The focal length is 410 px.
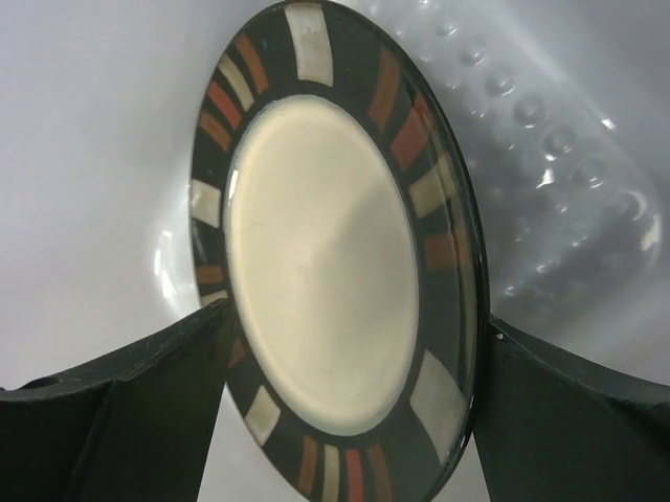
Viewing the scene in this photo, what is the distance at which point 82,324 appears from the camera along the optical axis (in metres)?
0.26

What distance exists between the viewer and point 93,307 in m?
0.26

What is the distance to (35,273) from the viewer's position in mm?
234

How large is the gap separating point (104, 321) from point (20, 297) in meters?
0.05

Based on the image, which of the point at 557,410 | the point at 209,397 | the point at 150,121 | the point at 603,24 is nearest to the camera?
the point at 557,410

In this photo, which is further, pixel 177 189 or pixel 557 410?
pixel 177 189

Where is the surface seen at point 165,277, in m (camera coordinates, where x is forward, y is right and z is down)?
(0.294, -0.127, 0.014)

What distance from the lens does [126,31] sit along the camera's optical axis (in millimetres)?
168

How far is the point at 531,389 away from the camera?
8.6 cm

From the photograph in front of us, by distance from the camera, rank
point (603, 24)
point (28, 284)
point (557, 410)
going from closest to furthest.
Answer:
point (557, 410), point (603, 24), point (28, 284)

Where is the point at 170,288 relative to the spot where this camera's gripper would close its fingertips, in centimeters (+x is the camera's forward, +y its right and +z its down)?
(14.6, -12.3, 0.4)

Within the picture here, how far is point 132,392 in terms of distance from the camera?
0.08 m

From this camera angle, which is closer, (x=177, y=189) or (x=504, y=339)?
(x=504, y=339)

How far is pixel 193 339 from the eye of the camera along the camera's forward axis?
0.362ft

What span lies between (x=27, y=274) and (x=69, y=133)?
0.10m

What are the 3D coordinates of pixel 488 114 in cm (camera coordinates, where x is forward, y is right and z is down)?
(17.9, 6.3, -6.3)

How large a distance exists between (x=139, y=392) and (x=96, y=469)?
1.6 centimetres

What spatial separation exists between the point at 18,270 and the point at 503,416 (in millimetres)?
256

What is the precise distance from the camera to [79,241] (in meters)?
0.24

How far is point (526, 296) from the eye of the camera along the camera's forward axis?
0.18 m

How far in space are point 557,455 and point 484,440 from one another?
0.04m

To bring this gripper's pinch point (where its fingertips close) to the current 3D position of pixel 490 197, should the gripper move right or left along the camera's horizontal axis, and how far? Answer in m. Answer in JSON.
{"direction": "right", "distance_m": 0.067}

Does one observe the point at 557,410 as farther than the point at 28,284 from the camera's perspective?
No

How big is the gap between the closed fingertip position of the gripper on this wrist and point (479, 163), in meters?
0.09

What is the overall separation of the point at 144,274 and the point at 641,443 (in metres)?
0.29

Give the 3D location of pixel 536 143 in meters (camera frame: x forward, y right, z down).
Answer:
(0.174, 0.082, -0.048)

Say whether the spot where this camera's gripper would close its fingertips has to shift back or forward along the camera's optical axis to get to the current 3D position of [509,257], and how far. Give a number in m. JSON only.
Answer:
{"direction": "forward", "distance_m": 0.034}
